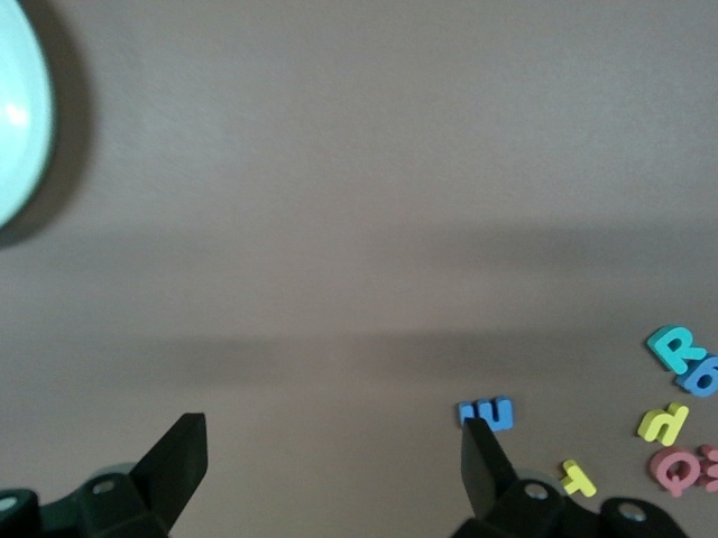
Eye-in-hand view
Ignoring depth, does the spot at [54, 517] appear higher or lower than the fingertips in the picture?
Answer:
lower
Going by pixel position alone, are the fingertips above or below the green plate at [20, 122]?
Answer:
below
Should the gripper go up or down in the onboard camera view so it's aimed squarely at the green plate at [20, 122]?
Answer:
up
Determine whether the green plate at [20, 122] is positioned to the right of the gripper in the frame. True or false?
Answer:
false
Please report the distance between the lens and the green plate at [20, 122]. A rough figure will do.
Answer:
11 inches
